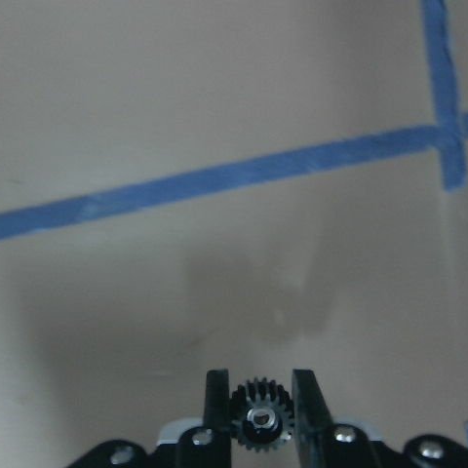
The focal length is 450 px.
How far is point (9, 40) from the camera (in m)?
0.149
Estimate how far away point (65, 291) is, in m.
0.168
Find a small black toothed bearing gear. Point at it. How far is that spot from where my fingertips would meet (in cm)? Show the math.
Where the fingertips would meet: at (259, 398), depth ≈ 16.0 cm
Small black toothed bearing gear: at (262, 407), depth ≈ 14.4 cm
Ahead = object depth − fingertip depth = 14.4 − 16.0 = -1.6 cm
Right of the fingertips ≈ 0.0 cm
Down from the fingertips ≈ -0.3 cm
Distance = √(ahead² + right² + down²) = √((-1.6)² + 0.0² + (-0.3)²) = 1.6 cm
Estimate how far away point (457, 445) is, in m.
0.107
